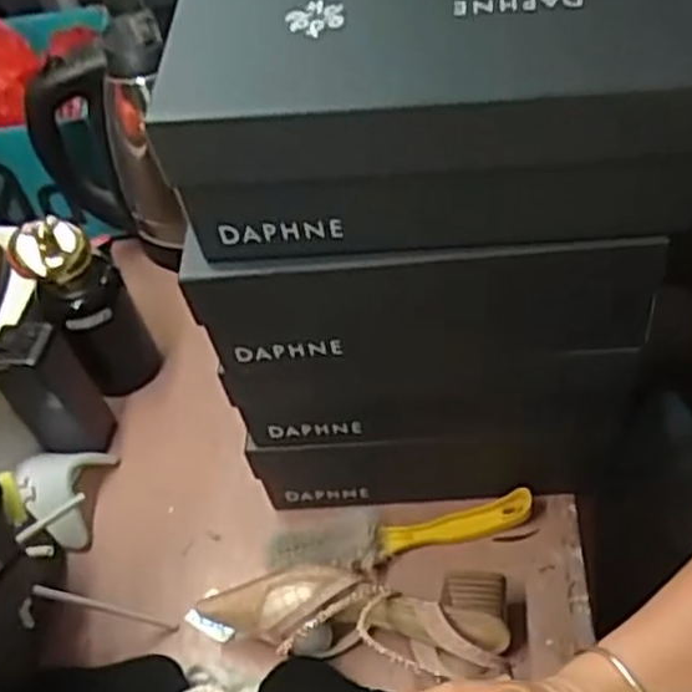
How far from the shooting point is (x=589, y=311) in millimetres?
568

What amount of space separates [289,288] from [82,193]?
479mm

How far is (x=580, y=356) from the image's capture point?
601 mm

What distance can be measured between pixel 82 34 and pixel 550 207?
724mm

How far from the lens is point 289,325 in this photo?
582 millimetres

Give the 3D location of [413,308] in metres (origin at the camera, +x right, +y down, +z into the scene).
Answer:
(0.046, -0.021, 0.569)

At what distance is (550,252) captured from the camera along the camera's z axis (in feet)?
1.73

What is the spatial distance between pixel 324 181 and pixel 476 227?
91 millimetres

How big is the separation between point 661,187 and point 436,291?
0.15 metres

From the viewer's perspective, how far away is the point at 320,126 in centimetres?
47.9

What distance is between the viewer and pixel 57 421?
0.80 m

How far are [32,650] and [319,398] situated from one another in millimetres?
307

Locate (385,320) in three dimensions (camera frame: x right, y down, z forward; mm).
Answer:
(28, -13, 576)

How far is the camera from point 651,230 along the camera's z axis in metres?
0.51

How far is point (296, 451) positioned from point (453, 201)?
0.897 feet

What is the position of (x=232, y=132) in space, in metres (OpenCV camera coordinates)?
(-0.056, -0.105, 0.487)

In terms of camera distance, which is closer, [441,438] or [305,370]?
[305,370]

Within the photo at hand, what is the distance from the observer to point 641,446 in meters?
1.19

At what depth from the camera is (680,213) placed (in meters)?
0.50
